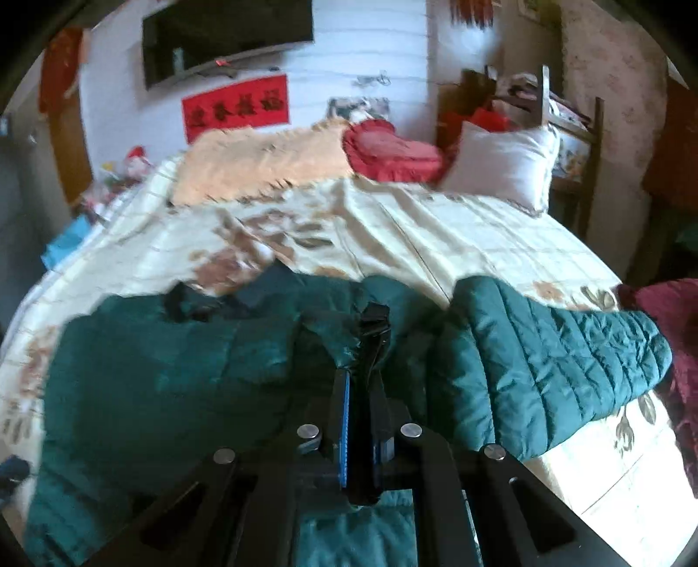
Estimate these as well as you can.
[request] is the spot at (514,242) more distant from the lens than the spot at (432,407)
[reply] Yes.
[request] How far is the spot at (555,383) from where the picture was taken, in cm? Leave out the unit.
[reply] 15.6
[request] Which one is less deep in the scene, the spot at (556,458) or the spot at (308,445)?
[reply] spot at (308,445)
